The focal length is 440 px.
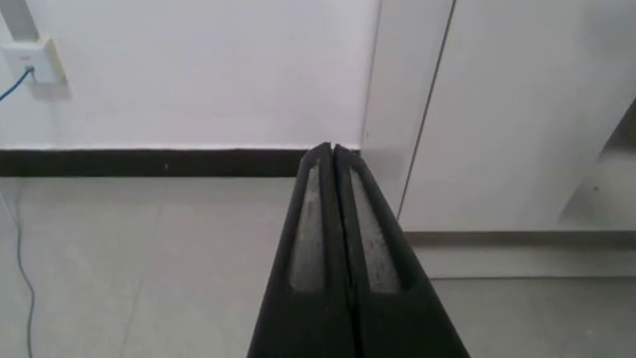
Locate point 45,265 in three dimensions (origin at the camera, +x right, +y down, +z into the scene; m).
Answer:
(-0.402, 0.128, 0.622)

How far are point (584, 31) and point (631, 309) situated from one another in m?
0.47

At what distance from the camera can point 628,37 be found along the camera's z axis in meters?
0.41

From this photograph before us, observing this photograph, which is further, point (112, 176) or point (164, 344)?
point (112, 176)

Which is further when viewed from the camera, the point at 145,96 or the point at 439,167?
the point at 145,96

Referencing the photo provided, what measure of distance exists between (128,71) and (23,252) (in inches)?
12.43

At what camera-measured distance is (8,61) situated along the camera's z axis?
58.3cm

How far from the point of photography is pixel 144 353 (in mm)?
551

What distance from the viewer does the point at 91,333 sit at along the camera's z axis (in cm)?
56.3

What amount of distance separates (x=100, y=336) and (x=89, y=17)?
0.43 metres

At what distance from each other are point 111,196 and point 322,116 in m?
0.38

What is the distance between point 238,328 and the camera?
584 mm

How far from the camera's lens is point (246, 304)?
23.99 inches

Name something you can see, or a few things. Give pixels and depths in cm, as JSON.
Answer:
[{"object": "grey floor", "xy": [139, 293], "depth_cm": 60.5}]

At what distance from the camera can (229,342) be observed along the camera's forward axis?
22.41 inches

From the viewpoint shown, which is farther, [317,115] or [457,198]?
[317,115]

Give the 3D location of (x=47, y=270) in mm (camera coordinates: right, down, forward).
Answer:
(-397, 135, 618)

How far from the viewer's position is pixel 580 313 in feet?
2.12
